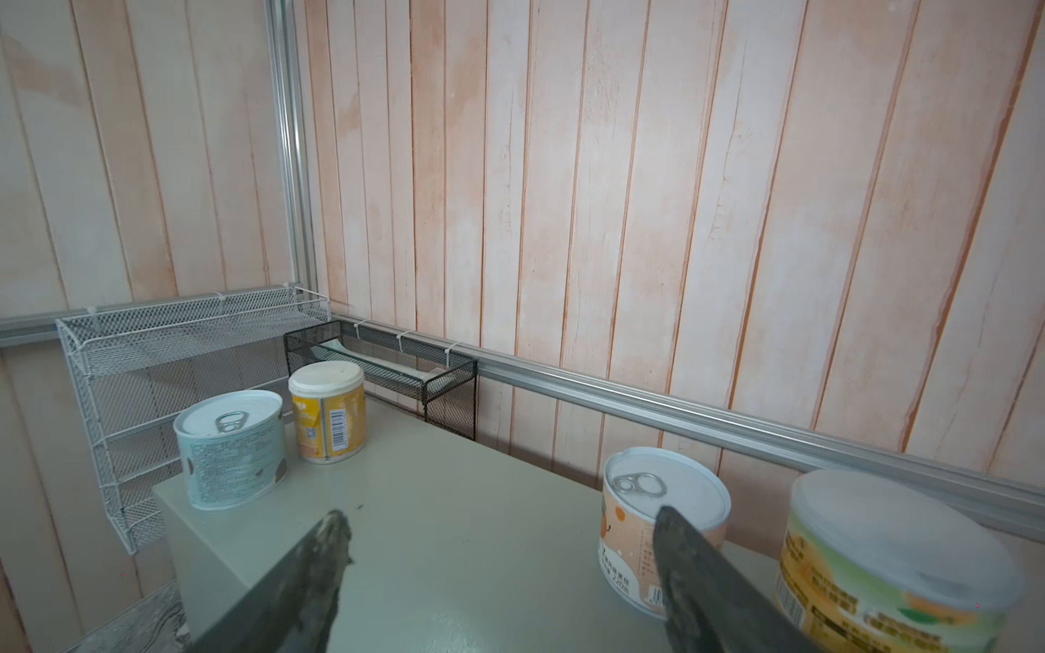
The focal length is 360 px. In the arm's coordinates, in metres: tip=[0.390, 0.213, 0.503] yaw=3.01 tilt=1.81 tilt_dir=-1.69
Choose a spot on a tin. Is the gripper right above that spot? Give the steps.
Tin: at (226, 429)
Spot straight below the gripper: below the picture
Error right in the picture ≈ -0.208 m
Error up in the picture ≈ 0.182 m
Picture right, in the arm's axes = (cos(yaw), sin(yaw)) = (cos(3.01), sin(3.01)) = (-0.991, 0.131)
Picture up, in the arm's axes = (-sin(yaw), cos(yaw)) = (-0.131, -0.991)
Move = error right · picture right + error up · picture up = -0.208 · (-0.991, 0.131) + 0.182 · (-0.131, -0.991) = (0.182, -0.208) m
New position = tip + move = (0.390, 0.213) + (0.182, -0.208) = (0.572, 0.005) m
Length of the move = √(0.182² + (-0.208)²) = 0.276 m
Lined up (within 0.02 m)? 0.276 ≥ 0.02, so no
